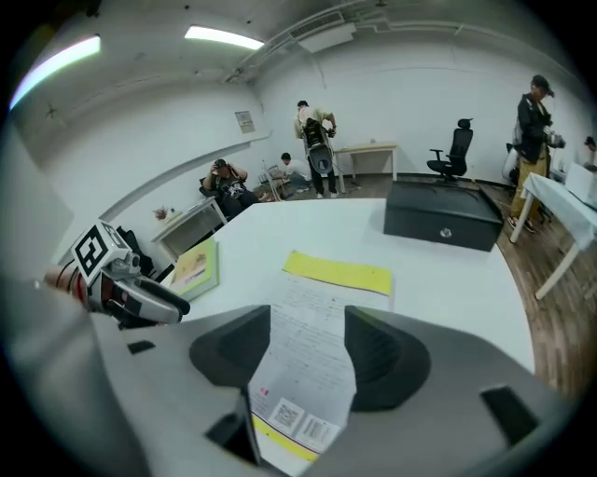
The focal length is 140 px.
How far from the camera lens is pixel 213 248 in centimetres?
38.8

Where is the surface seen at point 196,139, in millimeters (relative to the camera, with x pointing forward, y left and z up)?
(1909, 2019, 1828)

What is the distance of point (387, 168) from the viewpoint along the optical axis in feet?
8.384

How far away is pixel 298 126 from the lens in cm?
182.6

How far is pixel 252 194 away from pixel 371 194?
1.895 metres

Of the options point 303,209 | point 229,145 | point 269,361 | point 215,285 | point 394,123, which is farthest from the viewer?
point 229,145

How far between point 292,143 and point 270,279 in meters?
3.843

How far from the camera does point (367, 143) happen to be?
229.7 centimetres

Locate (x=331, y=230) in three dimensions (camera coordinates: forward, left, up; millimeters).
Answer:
(350, -67, 17)

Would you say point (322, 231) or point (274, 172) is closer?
point (322, 231)

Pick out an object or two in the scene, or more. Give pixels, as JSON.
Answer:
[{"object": "black box", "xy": [442, 224]}, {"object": "yellow band", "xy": [338, 273]}]

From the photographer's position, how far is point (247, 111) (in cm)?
258.9

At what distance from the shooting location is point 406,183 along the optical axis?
0.975 ft

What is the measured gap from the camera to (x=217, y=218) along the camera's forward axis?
2667mm

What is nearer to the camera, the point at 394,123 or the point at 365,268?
the point at 365,268

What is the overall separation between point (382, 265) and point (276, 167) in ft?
12.931

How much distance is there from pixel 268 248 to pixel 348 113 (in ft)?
10.820

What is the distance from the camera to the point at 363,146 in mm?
1916
